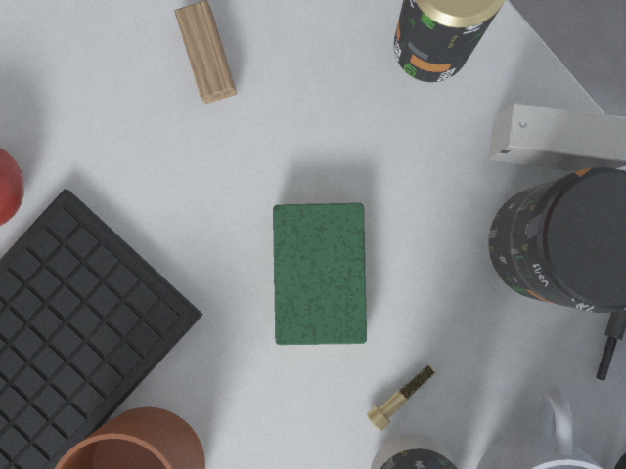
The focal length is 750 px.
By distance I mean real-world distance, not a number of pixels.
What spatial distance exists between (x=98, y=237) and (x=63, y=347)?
0.08 metres

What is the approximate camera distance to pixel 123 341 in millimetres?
513

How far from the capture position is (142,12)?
1.750 feet

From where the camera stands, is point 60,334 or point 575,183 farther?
point 60,334

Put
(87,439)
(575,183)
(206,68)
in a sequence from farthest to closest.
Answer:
1. (206,68)
2. (87,439)
3. (575,183)

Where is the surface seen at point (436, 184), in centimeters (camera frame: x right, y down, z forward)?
(8.6, -3.5, 52.2)

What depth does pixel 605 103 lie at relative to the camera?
0.94m

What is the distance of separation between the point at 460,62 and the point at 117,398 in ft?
1.05

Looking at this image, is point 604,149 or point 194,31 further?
point 194,31

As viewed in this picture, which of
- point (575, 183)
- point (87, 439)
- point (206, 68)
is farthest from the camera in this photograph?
point (206, 68)

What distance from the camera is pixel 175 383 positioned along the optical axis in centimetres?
52.5

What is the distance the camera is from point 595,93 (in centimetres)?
94.3

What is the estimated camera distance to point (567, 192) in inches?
15.15

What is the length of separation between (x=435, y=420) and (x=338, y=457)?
0.236 feet

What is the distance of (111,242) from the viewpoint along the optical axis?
515 mm

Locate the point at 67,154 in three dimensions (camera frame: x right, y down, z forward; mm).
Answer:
(-175, -57, 532)

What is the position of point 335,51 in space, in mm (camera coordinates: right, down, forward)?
(16, -129, 527)

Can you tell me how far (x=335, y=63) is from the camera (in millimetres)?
527

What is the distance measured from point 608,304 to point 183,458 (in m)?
0.27

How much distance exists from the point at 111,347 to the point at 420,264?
22.0 cm

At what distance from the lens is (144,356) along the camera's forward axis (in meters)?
0.51

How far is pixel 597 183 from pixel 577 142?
0.08m
